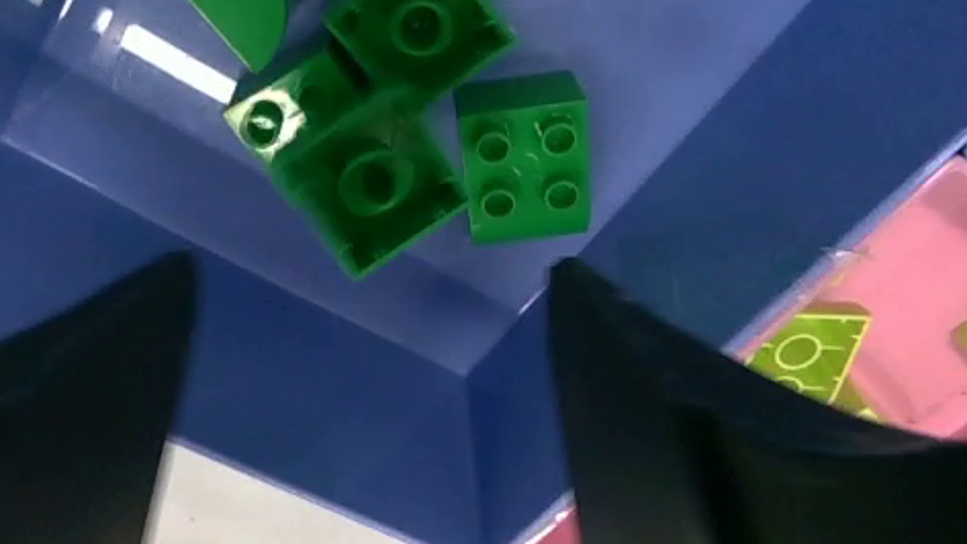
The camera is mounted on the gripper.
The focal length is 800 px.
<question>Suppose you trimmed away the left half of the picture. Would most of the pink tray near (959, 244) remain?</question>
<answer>Yes.</answer>
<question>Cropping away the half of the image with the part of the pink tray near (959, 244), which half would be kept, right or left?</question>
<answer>Left.</answer>
